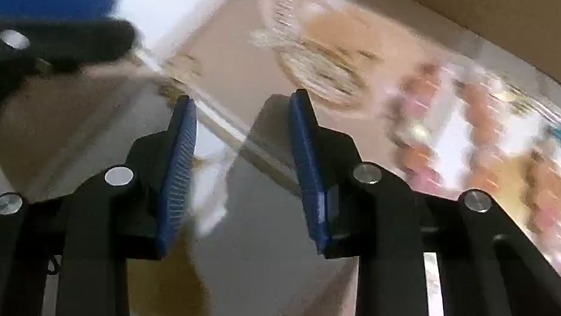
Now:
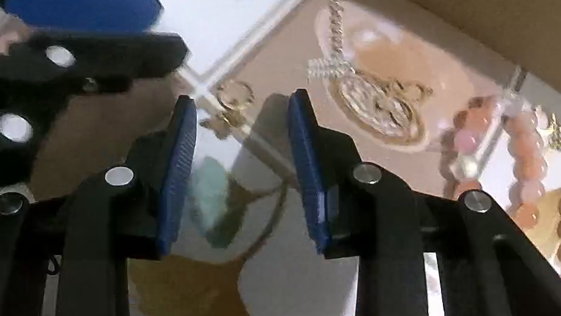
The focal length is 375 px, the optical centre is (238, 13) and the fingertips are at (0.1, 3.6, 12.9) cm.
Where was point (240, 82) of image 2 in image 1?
[189, 56]
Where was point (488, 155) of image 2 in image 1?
[440, 120]
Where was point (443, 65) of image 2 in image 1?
[391, 33]
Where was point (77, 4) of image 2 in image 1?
out of view
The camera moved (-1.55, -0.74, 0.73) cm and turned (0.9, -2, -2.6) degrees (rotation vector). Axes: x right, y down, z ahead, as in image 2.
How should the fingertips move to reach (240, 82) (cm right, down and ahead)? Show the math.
Match in image 1: (189, 56)
Lens distortion: small
With the camera's turn undone = (189, 56) rotated by (-0.9, 2, 2.6) degrees = (200, 60)
Shift in x = 200 - 240 = -40 px
Pixels from centre = 200 - 238 = -38 px
Depth = (focal length · move right - pixels from centre · move ahead) / shift = (375 · (-1.55) - (-38) · 0.73) / (-40) = (-581.25 - (-27.74)) / (-40) = -553.51 / (-40) = 13.8 cm
Right of the camera = (x - centre x) · depth / focal length = (240 - 238) · 13.8 / 375 = 0.1 cm
Down from the camera = (y - centre y) · depth / focal length = (82 - 13) · 13.8 / 375 = 2.5 cm
Offset = (right, down, depth) - fingertips = (0.1, 2.5, 13.8) - (0.1, 3.6, 12.9) = (0.0, -1.1, 0.9) cm
Would closing now pinch that exact spot? maybe
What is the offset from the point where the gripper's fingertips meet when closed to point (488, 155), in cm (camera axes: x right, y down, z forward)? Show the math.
Match in image 1: (440, 120)
Lens distortion: too large to triangulate
Estimated depth ≈ 11.1 cm
Right of the camera ≈ 9.4 cm
Down from the camera ≈ 5.3 cm
Offset = (right, down, depth) - fingertips = (9.4, 5.3, 11.1) - (0.1, 3.6, 12.9) = (9.3, 1.7, -1.8) cm
Would closing now pinch that exact spot? no
